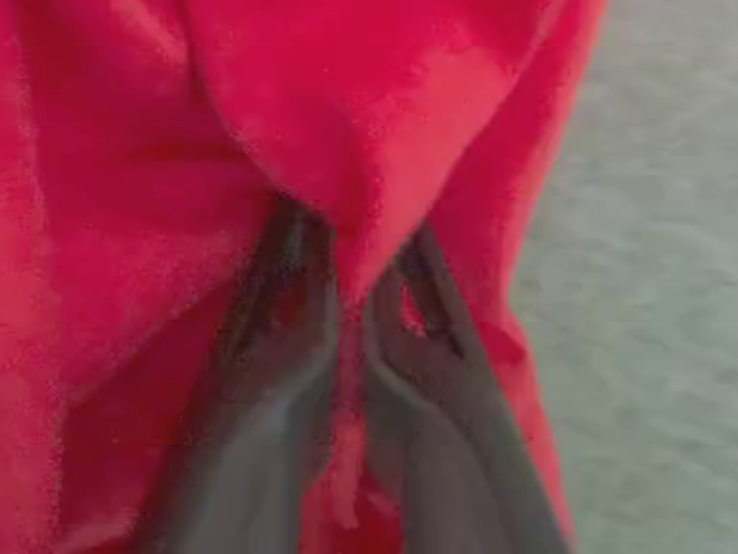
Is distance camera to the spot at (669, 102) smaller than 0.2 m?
yes
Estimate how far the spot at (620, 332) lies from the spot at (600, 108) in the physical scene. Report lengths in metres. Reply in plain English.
Best guess: 0.027 m.
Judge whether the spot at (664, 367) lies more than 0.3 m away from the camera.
no
